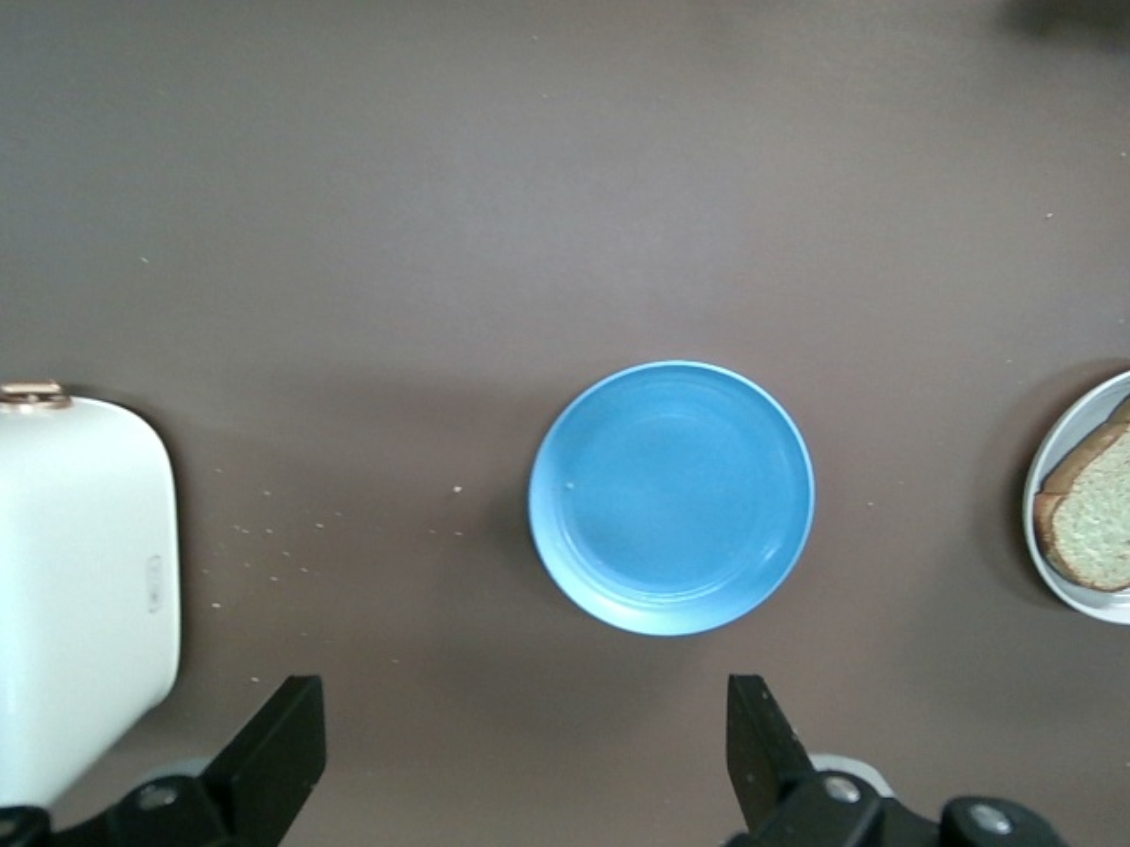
the plate at (673, 486) width ... 7.8 inches
the plate at (673, 486) distance from viewpoint ... 19.4 inches
estimated depth of the toast slice at (1081, 510) ... 19.5 inches
